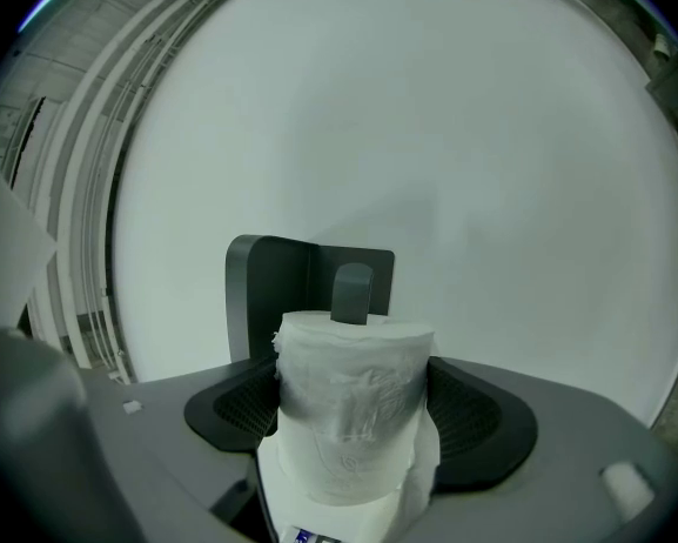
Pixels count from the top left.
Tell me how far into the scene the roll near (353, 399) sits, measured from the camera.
61 mm

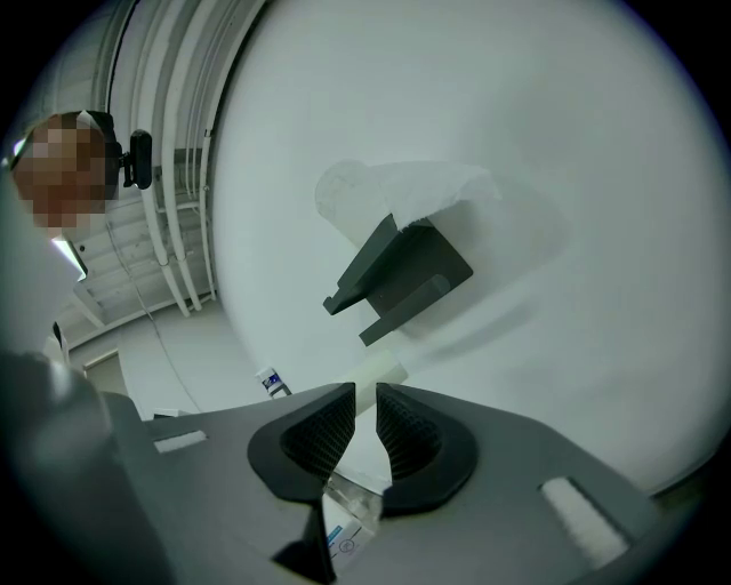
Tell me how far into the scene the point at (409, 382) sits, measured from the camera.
314 mm

